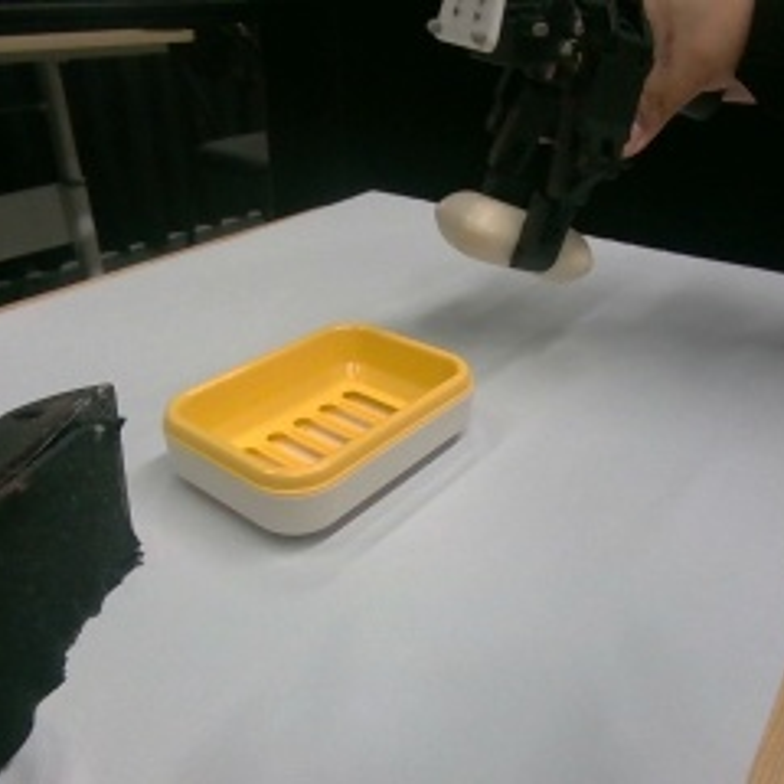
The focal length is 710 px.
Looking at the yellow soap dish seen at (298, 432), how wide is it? 13.4 centimeters.
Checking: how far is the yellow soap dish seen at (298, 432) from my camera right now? 33.6 centimeters.
